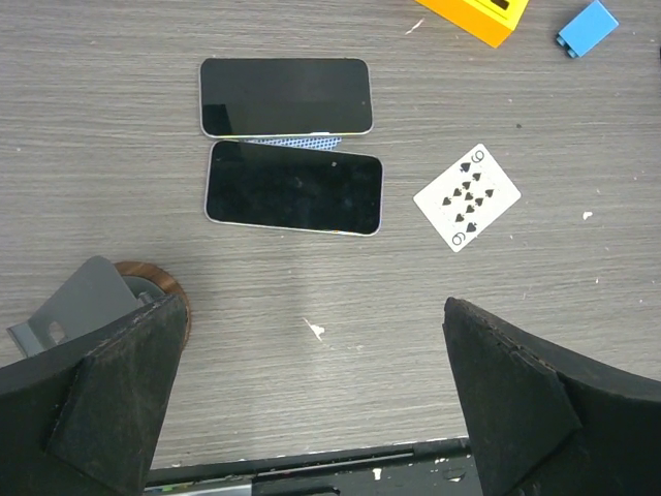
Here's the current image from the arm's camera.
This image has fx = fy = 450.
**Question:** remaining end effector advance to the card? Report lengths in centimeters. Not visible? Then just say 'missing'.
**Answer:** 21.5 cm along the approach axis.

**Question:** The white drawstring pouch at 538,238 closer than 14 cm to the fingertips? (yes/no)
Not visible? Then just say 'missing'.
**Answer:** missing

